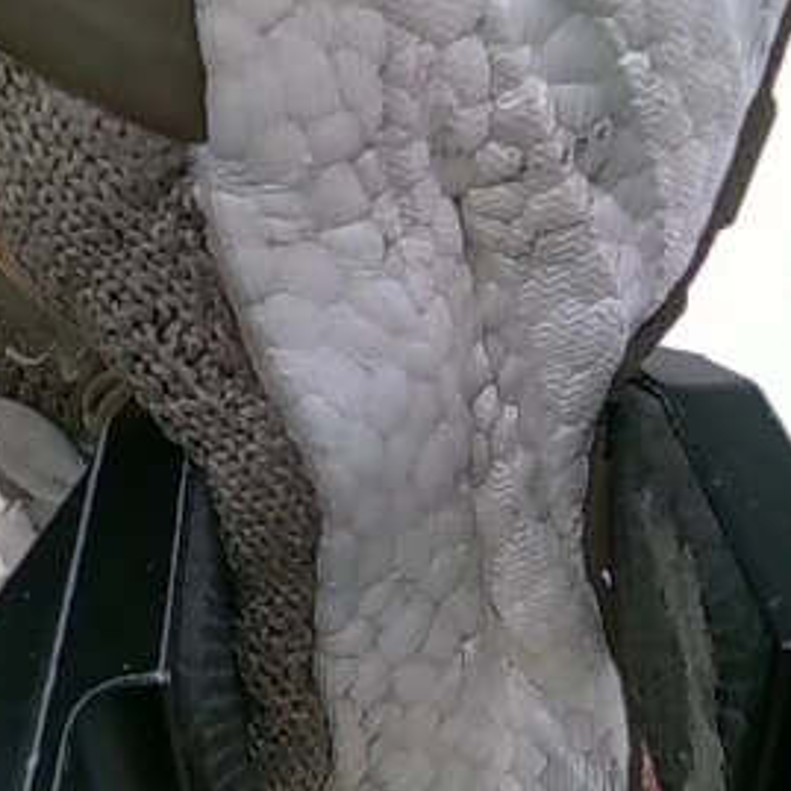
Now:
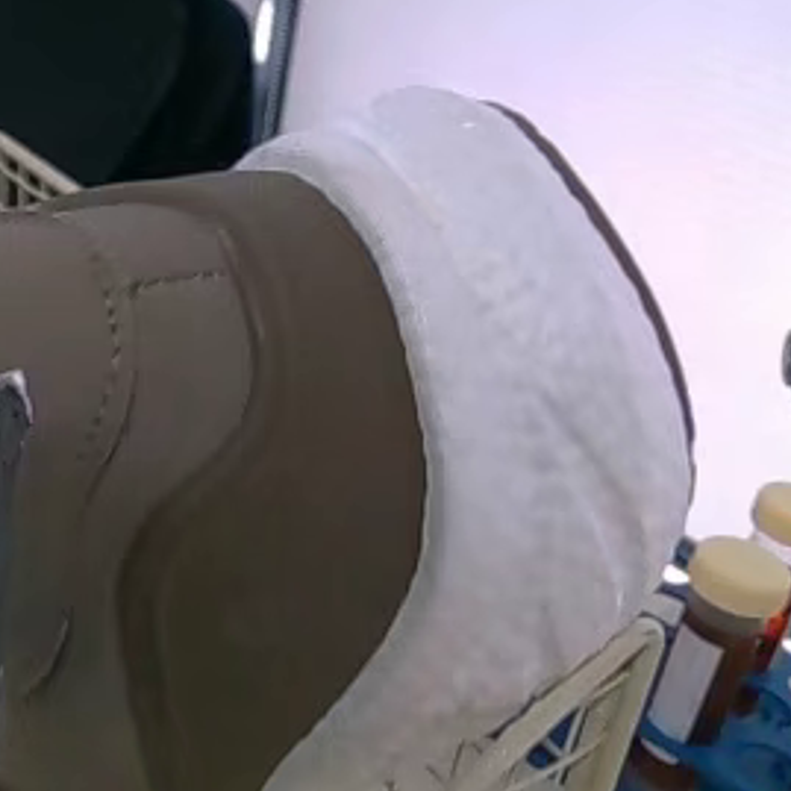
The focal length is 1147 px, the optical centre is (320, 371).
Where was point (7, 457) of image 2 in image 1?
on the gripper
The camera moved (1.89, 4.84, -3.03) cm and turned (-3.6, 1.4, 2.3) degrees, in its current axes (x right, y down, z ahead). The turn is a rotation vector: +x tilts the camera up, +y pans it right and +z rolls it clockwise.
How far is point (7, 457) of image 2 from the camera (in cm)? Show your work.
In image 1: it moves with the camera, so can't triangulate
Depth by eye ≈ 10.4 cm
